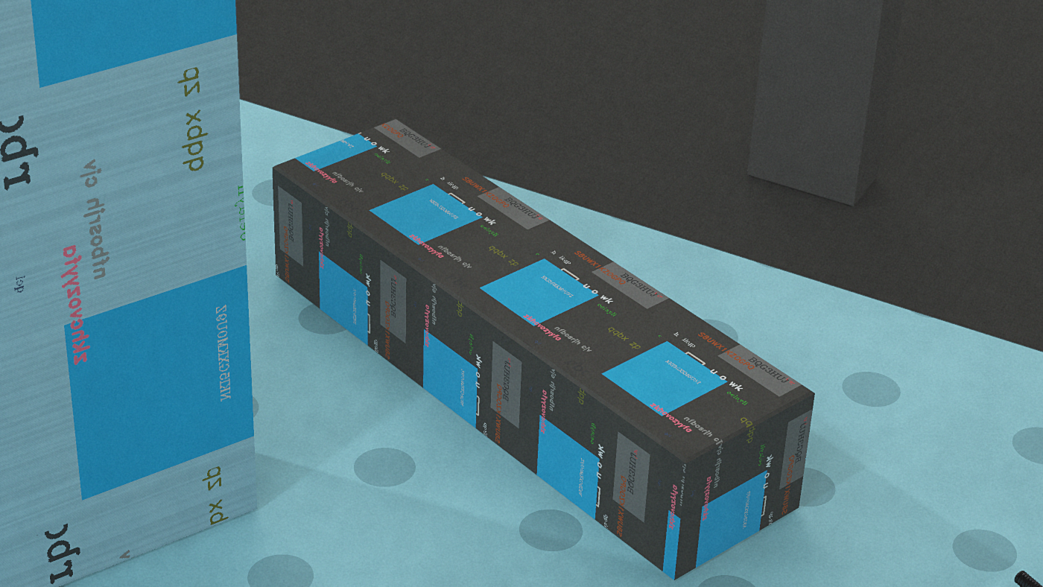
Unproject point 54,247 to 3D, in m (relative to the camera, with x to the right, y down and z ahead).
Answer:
(-0.107, -0.011, 0.502)

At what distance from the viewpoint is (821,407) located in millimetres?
630

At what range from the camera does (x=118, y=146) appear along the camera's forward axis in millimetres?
499

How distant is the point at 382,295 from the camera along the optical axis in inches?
24.75

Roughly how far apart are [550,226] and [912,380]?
0.382ft

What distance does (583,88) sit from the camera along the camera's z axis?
2.569 metres

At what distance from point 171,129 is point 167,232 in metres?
0.028

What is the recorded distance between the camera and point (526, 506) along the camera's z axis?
589mm

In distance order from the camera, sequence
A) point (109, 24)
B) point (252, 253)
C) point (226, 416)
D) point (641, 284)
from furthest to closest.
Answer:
point (252, 253)
point (641, 284)
point (226, 416)
point (109, 24)

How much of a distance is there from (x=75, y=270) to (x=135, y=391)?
0.042 metres

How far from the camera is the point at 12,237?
1.621 ft

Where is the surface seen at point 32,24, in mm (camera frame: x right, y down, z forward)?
(-105, -58, 470)

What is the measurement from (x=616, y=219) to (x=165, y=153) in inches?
9.11

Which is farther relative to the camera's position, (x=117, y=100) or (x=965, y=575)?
(x=965, y=575)

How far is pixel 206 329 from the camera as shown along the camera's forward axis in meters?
0.541

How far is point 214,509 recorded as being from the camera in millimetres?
574

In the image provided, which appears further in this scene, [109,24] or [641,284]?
[641,284]

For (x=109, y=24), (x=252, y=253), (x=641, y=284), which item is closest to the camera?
(x=109, y=24)

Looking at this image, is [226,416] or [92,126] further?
[226,416]

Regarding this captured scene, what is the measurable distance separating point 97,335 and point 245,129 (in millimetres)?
234

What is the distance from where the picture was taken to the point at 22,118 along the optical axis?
48.0 centimetres

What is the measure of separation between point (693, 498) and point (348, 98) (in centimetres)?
201.0

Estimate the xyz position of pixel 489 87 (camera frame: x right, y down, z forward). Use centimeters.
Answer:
(-3.8, -24.2, 256.3)
